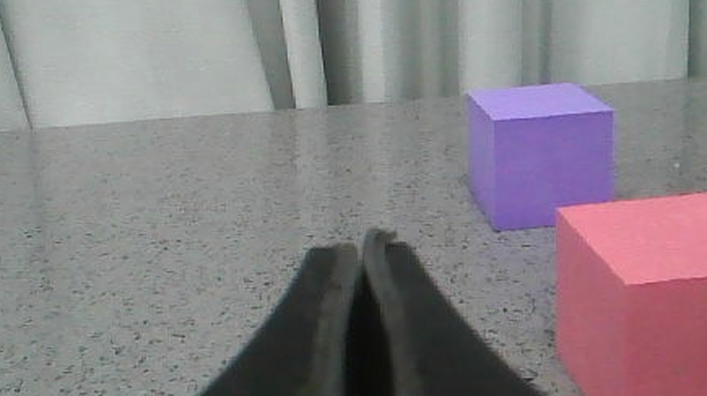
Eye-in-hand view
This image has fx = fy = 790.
Trimming the image from the bottom edge upward, which of the purple cube @ (540, 138) or the pinkish-red cube @ (688, 305) stays visible longer?
the purple cube
If someone said the purple cube @ (540, 138) is farther from the camera than the pinkish-red cube @ (688, 305), would they be wrong or right?
right
After the wrist spins the camera 360 degrees about its viewing axis, where does the purple cube @ (540, 138) appear, right or left?
right
